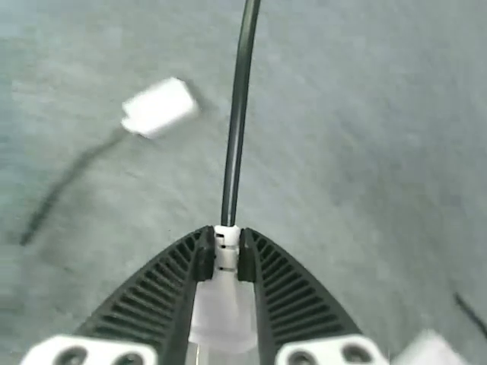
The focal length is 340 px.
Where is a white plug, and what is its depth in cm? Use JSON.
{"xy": [166, 103], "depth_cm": 28.7}
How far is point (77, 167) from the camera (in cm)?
29.3
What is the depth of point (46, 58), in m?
0.30
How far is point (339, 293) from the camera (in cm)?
29.7
